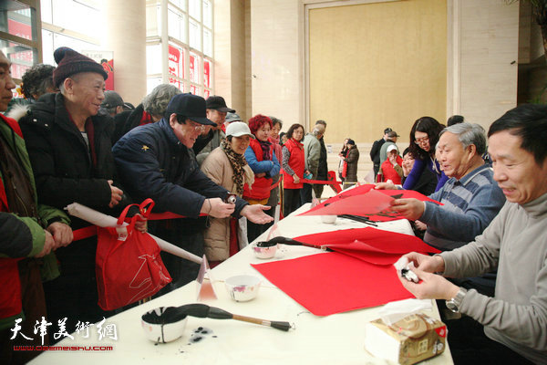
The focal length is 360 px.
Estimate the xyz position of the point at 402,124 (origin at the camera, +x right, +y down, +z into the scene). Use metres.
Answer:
(3.95, -1.77, 11.01)

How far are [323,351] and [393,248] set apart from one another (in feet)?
3.07

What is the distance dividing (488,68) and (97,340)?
37.5 feet

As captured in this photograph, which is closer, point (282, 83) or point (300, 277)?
point (300, 277)

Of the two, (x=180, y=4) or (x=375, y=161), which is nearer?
(x=375, y=161)

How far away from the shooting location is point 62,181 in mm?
1653

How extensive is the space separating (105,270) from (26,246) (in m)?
0.35

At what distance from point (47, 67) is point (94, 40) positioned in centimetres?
709

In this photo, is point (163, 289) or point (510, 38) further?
point (510, 38)

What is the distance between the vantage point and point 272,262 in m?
1.65

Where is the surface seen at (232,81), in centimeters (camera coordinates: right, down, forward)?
(-148, -369, 1315)

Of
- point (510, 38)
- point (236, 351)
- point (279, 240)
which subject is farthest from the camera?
point (510, 38)

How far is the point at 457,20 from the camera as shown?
33.1 feet

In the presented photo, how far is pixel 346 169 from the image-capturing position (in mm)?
8188

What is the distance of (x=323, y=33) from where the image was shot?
11.4 metres

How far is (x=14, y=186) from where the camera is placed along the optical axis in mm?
1432

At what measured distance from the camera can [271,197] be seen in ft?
14.0

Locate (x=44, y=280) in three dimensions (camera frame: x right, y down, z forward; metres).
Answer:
(-1.00, 0.43, 1.57)

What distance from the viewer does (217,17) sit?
42.1 ft

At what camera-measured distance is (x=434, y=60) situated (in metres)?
10.6

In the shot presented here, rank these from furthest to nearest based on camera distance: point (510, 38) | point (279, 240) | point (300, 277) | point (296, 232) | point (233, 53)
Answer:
1. point (233, 53)
2. point (510, 38)
3. point (296, 232)
4. point (279, 240)
5. point (300, 277)

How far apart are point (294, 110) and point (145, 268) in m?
10.1

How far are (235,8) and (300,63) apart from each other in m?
3.92
